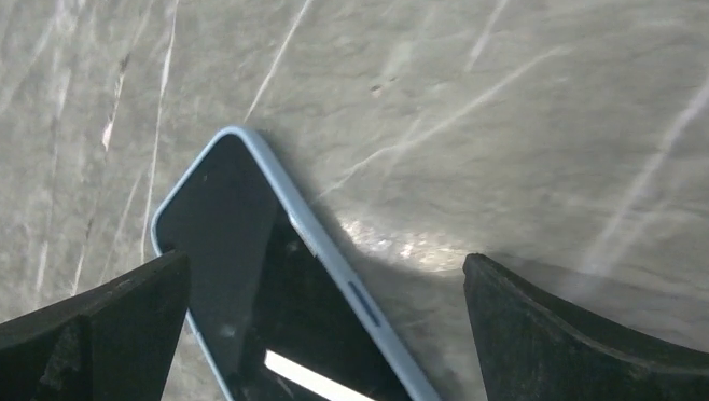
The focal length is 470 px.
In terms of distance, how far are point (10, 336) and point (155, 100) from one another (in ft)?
0.621

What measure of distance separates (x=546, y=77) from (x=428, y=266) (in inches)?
2.85

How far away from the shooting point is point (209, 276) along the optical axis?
0.200m

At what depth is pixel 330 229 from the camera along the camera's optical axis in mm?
183

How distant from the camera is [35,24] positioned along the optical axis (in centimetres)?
31.9

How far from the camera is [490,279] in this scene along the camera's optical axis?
4.86 inches

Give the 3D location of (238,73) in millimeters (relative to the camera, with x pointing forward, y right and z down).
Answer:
(215, -54, -58)

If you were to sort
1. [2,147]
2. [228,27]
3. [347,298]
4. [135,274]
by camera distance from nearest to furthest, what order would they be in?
[135,274]
[347,298]
[228,27]
[2,147]

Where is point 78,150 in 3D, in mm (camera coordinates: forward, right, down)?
(278, -168, -30)

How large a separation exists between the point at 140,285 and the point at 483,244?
0.103 m

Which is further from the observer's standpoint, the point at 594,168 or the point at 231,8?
the point at 231,8

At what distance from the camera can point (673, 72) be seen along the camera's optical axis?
13.1 centimetres

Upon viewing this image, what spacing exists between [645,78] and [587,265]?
0.056 meters

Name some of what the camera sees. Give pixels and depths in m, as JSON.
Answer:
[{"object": "phone", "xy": [325, 262], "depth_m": 0.170}]

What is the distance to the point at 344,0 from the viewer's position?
0.189m

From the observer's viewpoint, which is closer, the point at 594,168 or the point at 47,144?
the point at 594,168

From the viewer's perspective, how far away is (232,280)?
194 mm

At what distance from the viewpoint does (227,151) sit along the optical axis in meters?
0.198
